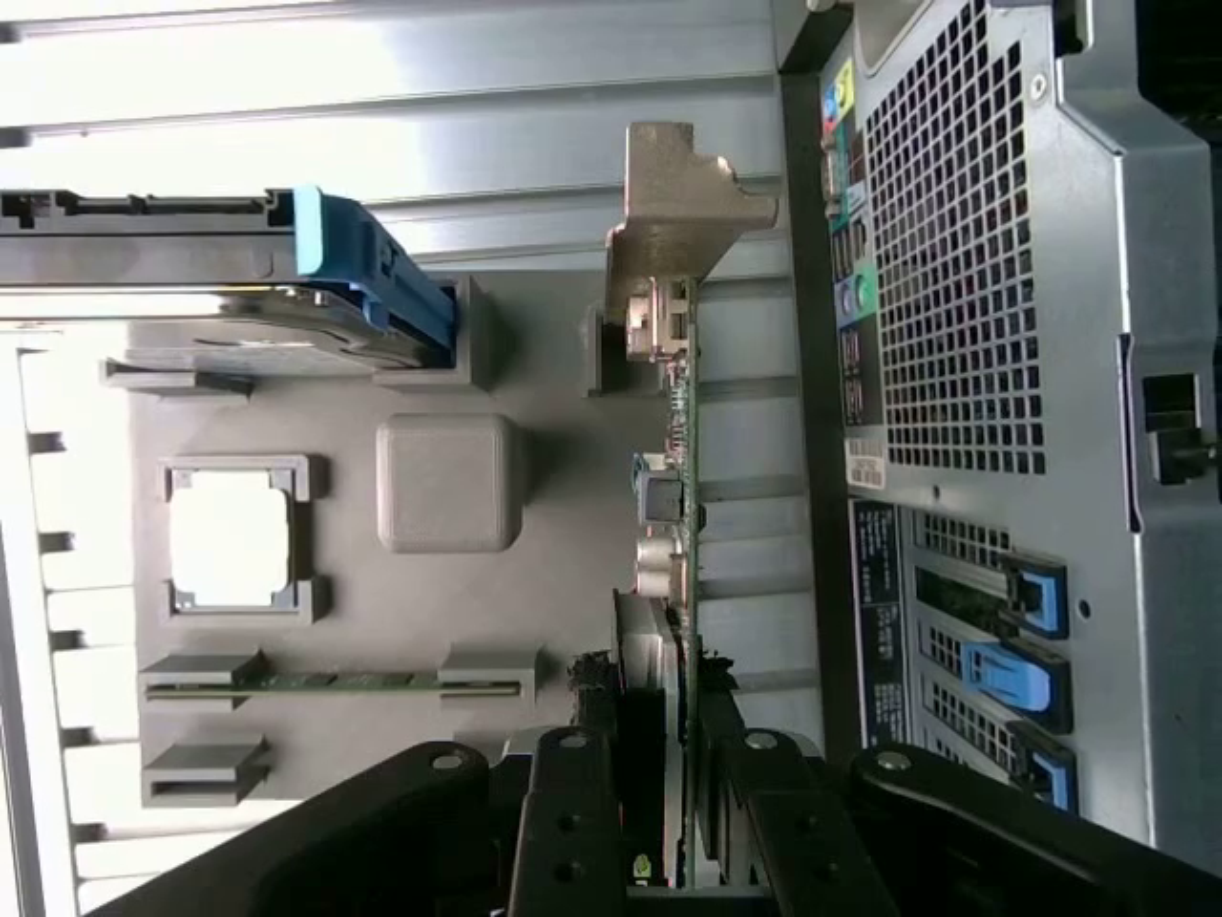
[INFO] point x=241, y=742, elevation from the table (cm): 0
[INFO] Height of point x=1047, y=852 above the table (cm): 21
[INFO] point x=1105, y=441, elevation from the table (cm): 16
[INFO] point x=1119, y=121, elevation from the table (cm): 16
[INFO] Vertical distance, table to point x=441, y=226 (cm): 0
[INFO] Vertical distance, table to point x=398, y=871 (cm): 20
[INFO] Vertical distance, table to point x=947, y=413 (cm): 9
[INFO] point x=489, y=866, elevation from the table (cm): 19
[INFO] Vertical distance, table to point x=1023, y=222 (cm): 14
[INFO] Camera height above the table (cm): 30
